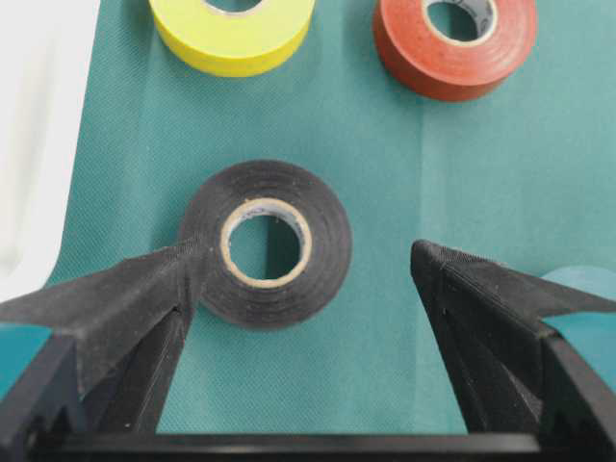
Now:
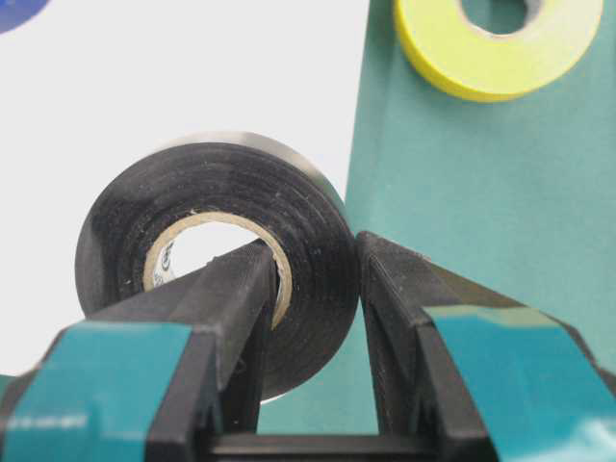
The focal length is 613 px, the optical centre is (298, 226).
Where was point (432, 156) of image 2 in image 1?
[189, 122]
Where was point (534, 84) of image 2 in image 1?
[265, 51]
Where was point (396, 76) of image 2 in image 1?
[154, 57]
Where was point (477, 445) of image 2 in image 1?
on the gripper
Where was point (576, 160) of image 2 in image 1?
[315, 123]
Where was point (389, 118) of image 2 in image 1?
[149, 91]
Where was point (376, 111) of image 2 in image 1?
[138, 85]
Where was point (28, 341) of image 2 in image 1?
out of view
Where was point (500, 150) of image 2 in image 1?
[250, 116]
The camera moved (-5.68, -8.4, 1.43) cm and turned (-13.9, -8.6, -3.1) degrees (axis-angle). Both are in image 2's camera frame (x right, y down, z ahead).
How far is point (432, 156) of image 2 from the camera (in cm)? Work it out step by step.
Match in image 1: (189, 122)
Lens distortion: small
With the camera's turn undone = (189, 122) rotated by (13.9, 8.6, 3.1) degrees = (288, -42)
Disparity in y = -42 - 156 = -198 px
Pixels from centre = -42 - 226 = -268 px
Depth = (focal length * move down - pixels from centre * move ahead) / disparity = (613 * (-8.4) - (-268) * 1.43) / (-198) = (-5149.2 - (-383.24)) / (-198) = -4765.96 / (-198) = 24.1 cm
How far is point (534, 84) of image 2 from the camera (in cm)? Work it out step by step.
Match in image 1: (265, 51)
Lens distortion: small
With the camera's turn undone = (265, 51) rotated by (13.9, 8.6, 3.1) degrees = (374, -126)
Disparity in y = -126 - 84 = -210 px
Pixels from centre = -126 - 226 = -352 px
Depth = (focal length * move down - pixels from centre * move ahead) / disparity = (613 * (-8.4) - (-352) * 1.43) / (-210) = (-5149.2 - (-503.36)) / (-210) = -4645.84 / (-210) = 22.1 cm
